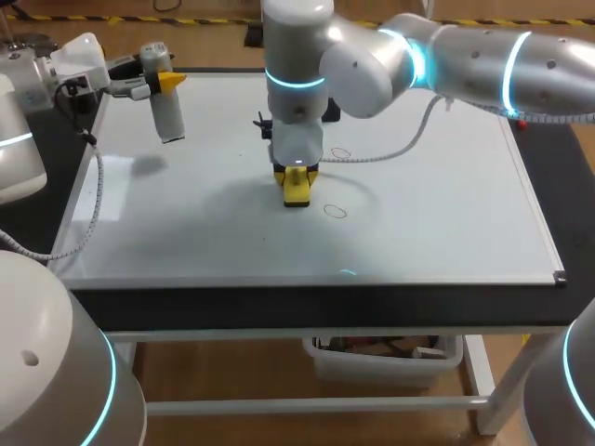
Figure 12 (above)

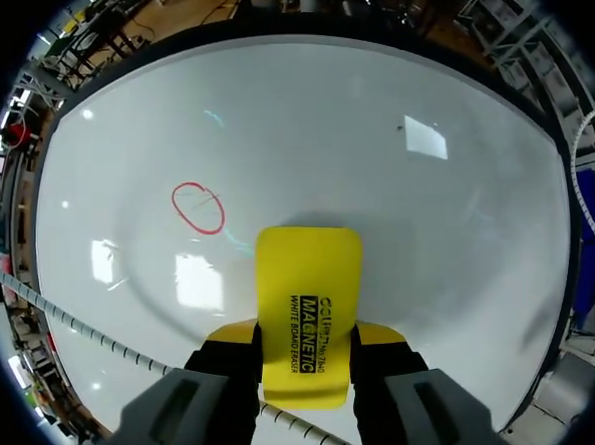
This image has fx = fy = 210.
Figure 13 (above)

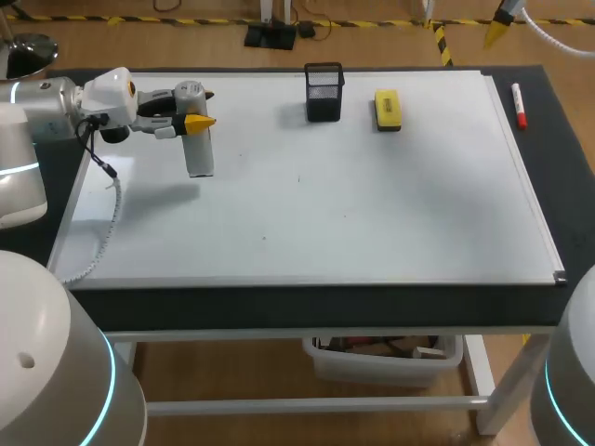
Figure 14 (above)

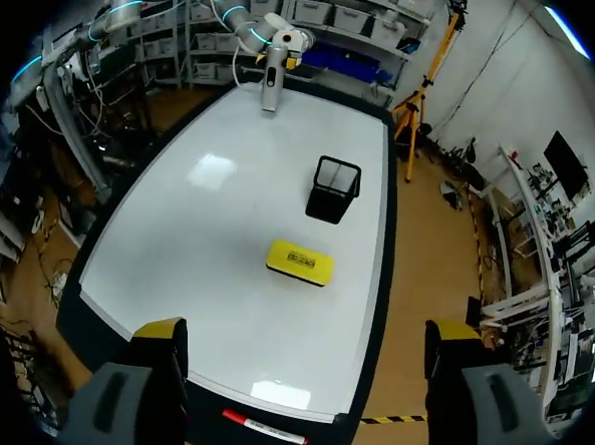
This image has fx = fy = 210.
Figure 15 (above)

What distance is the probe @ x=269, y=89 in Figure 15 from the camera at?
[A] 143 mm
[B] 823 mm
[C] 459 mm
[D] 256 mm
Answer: [C]
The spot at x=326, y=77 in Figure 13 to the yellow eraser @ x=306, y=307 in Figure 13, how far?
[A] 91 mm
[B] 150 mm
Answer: [B]
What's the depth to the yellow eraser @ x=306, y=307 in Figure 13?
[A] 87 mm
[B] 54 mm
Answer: [A]
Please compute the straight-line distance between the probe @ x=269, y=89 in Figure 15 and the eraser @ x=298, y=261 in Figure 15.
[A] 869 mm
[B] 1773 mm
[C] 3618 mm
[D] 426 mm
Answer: [D]
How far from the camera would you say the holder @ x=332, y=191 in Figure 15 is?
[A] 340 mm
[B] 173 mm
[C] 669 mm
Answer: [A]
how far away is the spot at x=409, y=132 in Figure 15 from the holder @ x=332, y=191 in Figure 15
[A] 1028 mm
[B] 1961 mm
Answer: [B]
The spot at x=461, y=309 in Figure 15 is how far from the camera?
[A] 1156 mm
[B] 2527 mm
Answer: [A]
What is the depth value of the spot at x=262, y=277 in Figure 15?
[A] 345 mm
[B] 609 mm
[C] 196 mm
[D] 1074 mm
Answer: [A]
